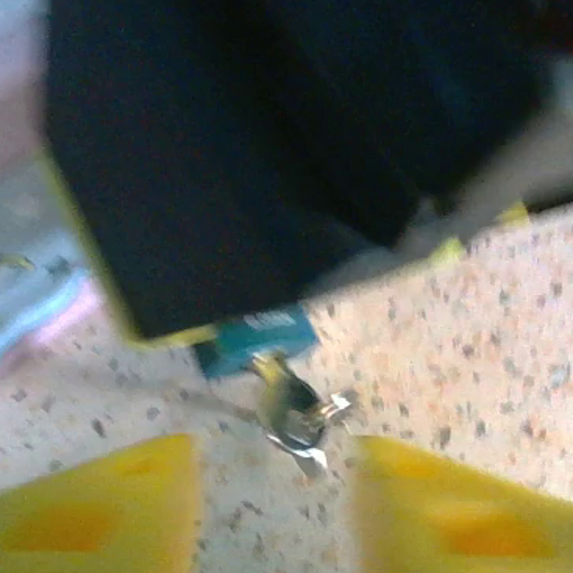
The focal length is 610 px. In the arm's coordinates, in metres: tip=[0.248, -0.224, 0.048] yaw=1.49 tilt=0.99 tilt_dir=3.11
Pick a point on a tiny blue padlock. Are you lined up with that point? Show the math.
Tiny blue padlock: at (253, 333)
Where the gripper would land if lowered straight down: (289, 501)
Gap right in the image ~ -0.003 m
Gap up in the image ~ 0.022 m
Image right, in the arm's axes = (cos(yaw), sin(yaw)) = (cos(1.49), sin(1.49)) = (0.081, 0.997)
Image up, in the arm's axes = (-sin(yaw), cos(yaw)) = (-0.997, 0.081)
Move = gap right * image right + gap up * image up = -0.003 * (0.081, 0.997) + 0.022 * (-0.997, 0.081) = (-0.022, -0.001) m
Target = tip + move = (0.248, -0.224) + (-0.022, -0.001) = (0.226, -0.225) m
Length of the move = sqrt((-0.022)**2 + (-0.001)**2) = 0.022 m
Lined up (within 0.02 m)? 0.022 >= 0.02, so no
